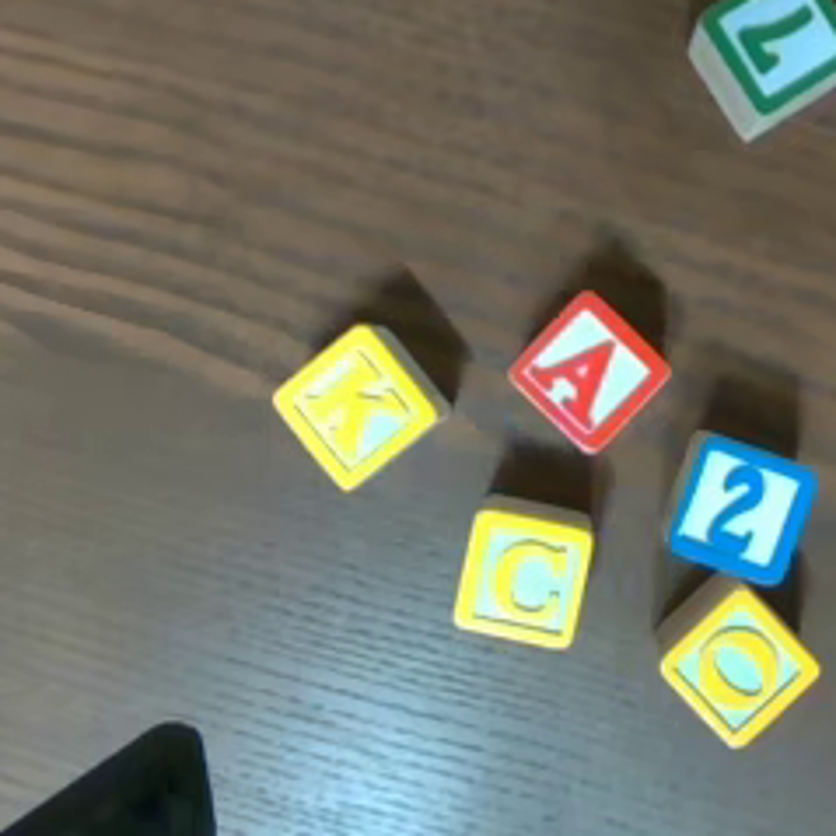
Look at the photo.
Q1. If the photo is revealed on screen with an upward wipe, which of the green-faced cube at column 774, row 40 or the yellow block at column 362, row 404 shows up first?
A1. the yellow block

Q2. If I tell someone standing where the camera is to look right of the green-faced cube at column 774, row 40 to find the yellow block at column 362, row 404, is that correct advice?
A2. no

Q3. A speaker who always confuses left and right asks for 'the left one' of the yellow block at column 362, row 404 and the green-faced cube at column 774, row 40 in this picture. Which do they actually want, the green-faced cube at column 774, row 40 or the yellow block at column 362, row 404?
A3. the green-faced cube

